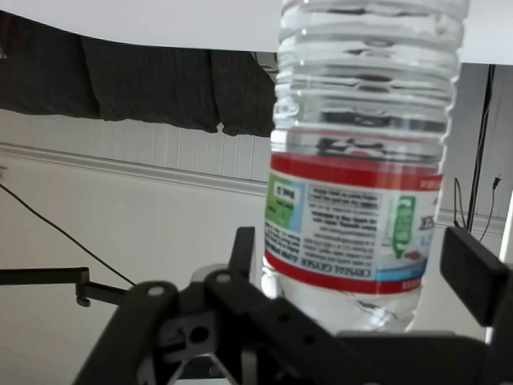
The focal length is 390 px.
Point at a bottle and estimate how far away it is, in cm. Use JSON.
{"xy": [370, 63], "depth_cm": 12.6}
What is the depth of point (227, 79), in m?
1.54
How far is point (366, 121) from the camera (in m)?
0.13
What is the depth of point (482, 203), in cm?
160.4
